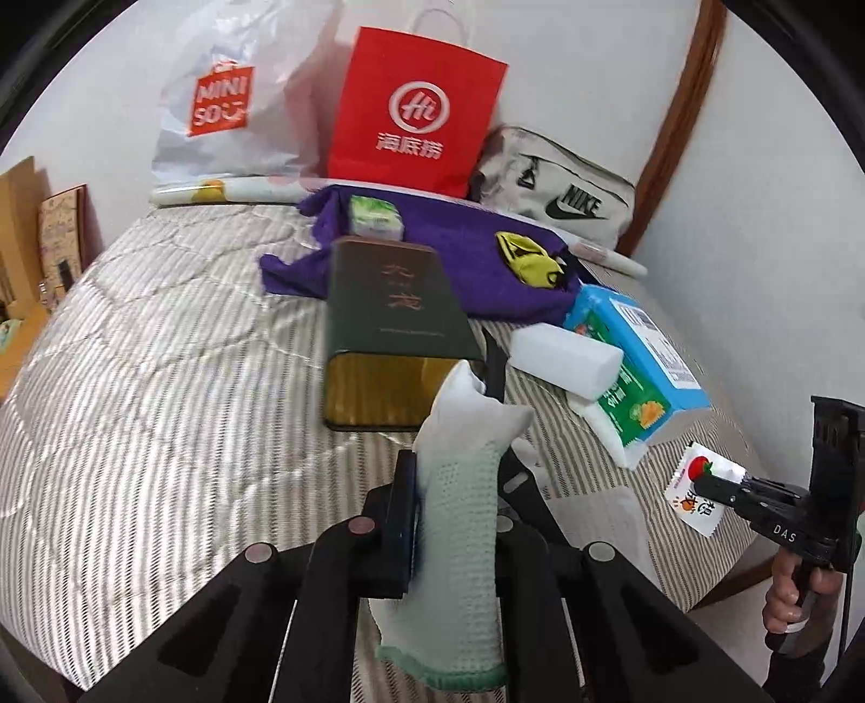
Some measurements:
The dark green book at (398, 323) is at a depth of 160 millimeters.
From the image, the width of the dark green book at (398, 323) is estimated at 74 millimeters.
